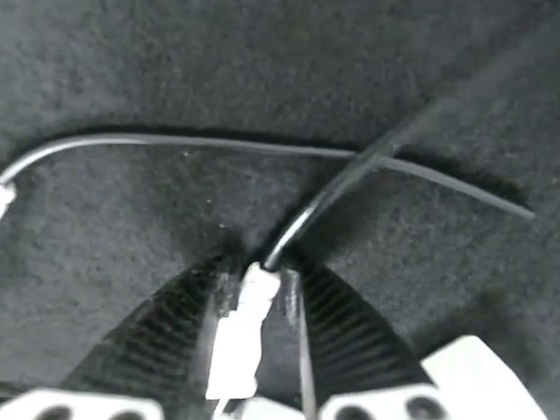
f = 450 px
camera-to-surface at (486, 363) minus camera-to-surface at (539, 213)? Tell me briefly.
Approximately 2 centimetres.
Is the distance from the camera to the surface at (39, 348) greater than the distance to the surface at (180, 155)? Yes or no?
Yes
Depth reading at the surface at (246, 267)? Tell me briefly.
11 centimetres, roughly.
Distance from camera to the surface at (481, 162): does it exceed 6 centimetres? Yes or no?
Yes
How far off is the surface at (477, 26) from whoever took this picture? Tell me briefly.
8 centimetres from the camera.
